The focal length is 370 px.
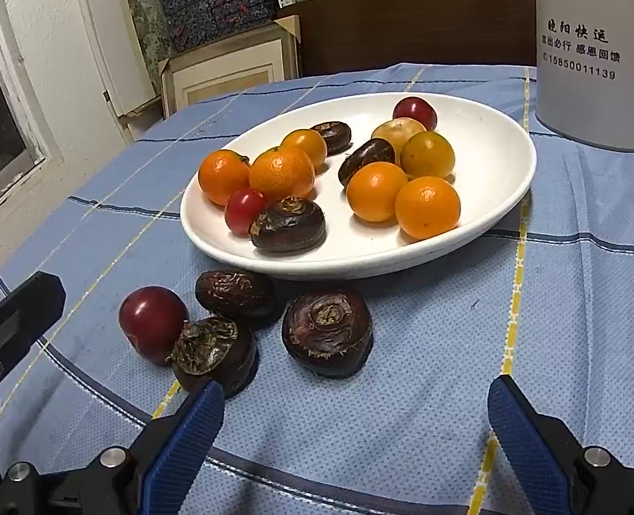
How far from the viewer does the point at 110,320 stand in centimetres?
24.0

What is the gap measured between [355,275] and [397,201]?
51 mm

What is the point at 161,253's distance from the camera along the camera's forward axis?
0.943ft

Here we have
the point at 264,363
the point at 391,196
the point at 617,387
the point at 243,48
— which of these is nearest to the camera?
the point at 617,387

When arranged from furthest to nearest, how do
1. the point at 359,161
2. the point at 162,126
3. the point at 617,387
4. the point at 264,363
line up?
the point at 162,126 > the point at 359,161 > the point at 264,363 > the point at 617,387

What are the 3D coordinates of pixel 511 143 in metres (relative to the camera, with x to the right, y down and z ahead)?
(0.138, -0.085, 0.235)

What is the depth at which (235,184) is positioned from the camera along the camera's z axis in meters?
0.263

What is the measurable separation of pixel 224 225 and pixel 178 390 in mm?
124

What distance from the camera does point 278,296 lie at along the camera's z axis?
0.689ft

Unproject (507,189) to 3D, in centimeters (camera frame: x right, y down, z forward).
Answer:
(11.4, -4.3, 20.3)

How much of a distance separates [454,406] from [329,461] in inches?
2.21

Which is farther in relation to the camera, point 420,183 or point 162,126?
point 162,126

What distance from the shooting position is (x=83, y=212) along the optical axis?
0.423m

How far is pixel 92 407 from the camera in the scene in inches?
7.19

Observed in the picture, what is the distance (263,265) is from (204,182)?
0.395 feet

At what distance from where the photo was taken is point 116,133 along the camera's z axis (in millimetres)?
1290

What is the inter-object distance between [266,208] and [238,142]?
0.135 m

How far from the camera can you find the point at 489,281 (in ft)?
0.599

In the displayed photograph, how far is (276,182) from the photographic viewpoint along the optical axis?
24.8 cm

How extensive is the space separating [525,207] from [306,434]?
7.68 inches

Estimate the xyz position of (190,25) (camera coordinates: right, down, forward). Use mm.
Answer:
(-554, -975, 1288)

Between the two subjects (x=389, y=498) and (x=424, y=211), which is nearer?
(x=389, y=498)

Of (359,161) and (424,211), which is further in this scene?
(359,161)
